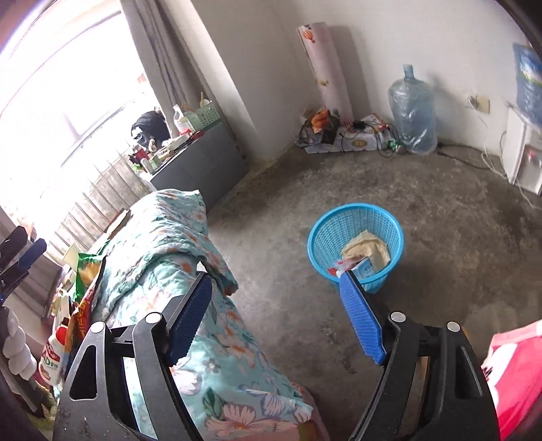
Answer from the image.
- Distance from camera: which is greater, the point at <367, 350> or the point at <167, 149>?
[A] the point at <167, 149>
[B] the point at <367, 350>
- A
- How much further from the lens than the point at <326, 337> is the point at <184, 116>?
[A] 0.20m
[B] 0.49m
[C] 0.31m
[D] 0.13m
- B
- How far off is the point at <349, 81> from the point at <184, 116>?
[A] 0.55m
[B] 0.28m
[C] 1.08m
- C
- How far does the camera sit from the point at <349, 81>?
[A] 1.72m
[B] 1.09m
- B
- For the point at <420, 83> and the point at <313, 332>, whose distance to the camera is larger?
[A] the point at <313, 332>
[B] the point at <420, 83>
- B
